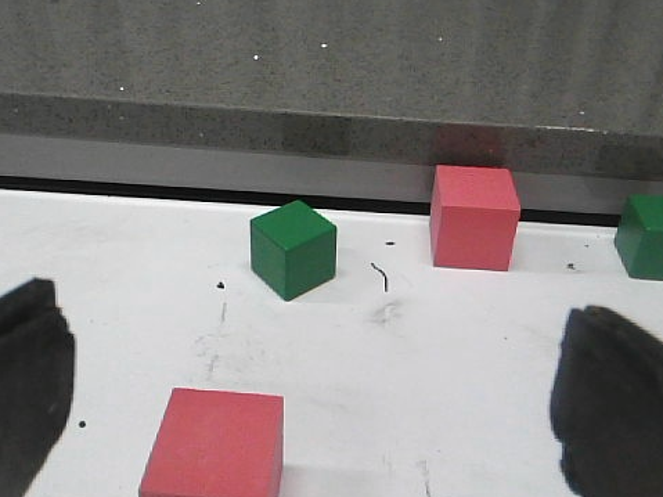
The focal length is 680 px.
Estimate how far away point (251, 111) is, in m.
0.559
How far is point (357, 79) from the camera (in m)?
0.614
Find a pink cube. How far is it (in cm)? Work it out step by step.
Pixel: (475, 205)
Endpoints: (471, 267), (478, 167)
Size in the image = sqrt((478 - 471)^2 + (267 - 167)^2) = 100 px
Real size ≈ 8.0 cm
Depth = focal length * real size / size in the image = 680 * 8.0 / 100 = 54.4 cm
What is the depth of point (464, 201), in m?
0.513
